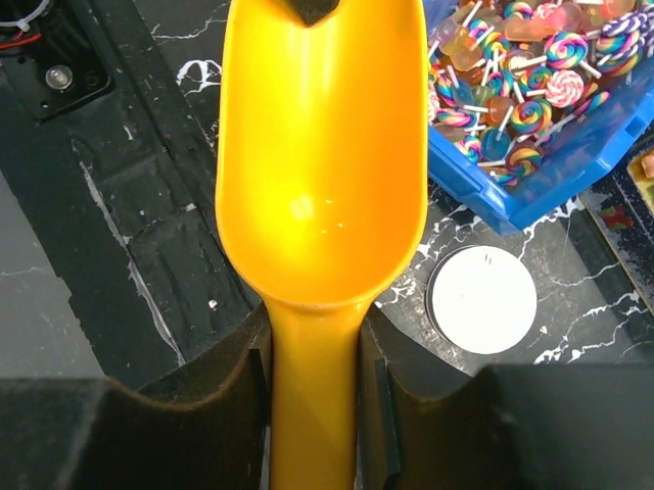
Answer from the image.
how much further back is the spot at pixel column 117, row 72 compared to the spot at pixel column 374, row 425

Around 26.5 cm.

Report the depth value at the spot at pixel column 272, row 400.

Around 11.4 cm.

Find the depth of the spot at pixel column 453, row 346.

Around 34.3 cm.

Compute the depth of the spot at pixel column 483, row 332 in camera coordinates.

Around 33.6 cm.

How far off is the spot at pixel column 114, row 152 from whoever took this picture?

Around 34.7 cm.

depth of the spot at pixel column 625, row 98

Around 27.4 cm.

